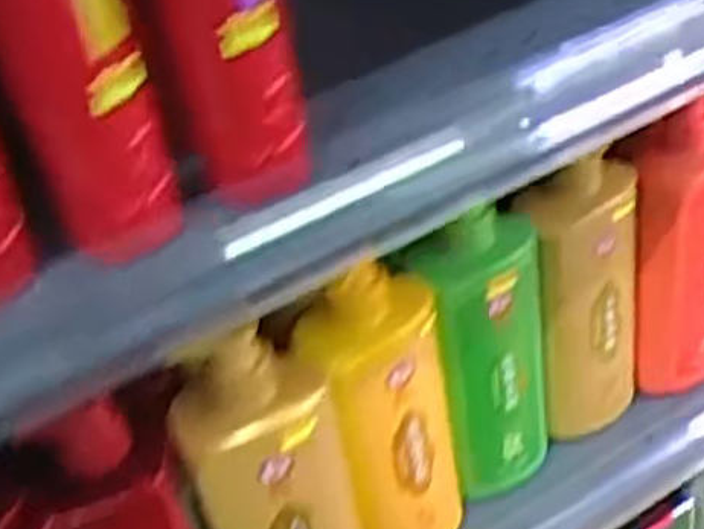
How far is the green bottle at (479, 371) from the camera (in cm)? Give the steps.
Endpoints: (457, 218), (532, 475)
True size: about 17.5 cm
Size in the image = sqrt((532 - 457)^2 + (475 - 218)^2) = 268 px
Focal length: about 1020 px
Depth = focal length * true size / size in the image = 1020 * 17.5 / 268 = 66.6 cm
